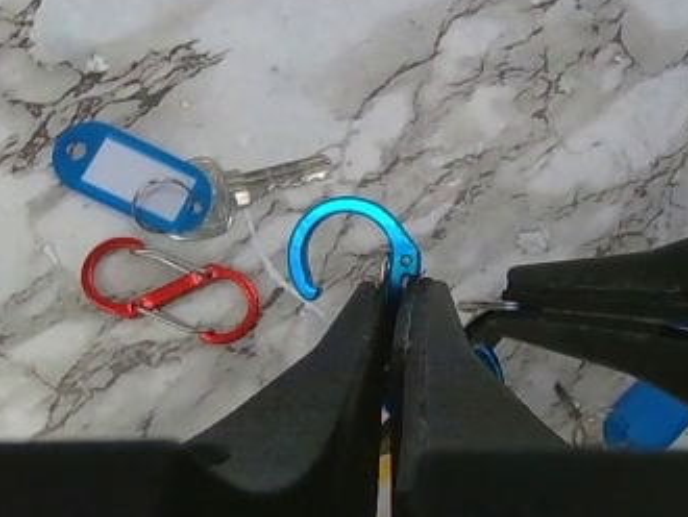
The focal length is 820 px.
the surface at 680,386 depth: 123 mm
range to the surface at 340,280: 256 mm
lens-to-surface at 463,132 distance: 265 mm
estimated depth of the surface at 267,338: 252 mm
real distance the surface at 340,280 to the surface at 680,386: 144 mm
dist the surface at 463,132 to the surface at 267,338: 91 mm
